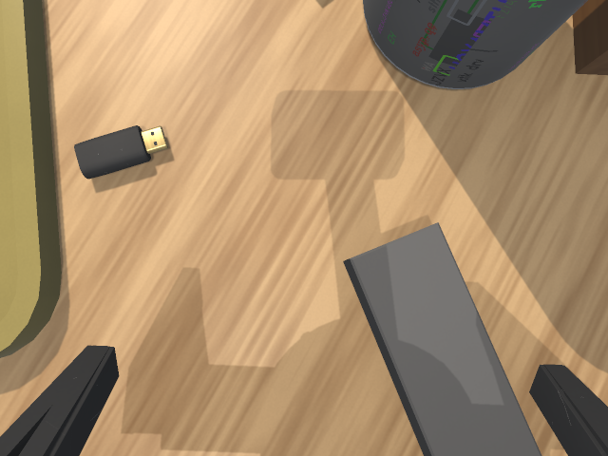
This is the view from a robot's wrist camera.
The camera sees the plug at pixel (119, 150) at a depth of 14.6 centimetres.
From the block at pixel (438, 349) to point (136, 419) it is 9.8 centimetres.
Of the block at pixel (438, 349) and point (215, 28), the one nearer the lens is the block at pixel (438, 349).
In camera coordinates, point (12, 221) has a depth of 14.6 centimetres.
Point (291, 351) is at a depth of 14.7 centimetres.
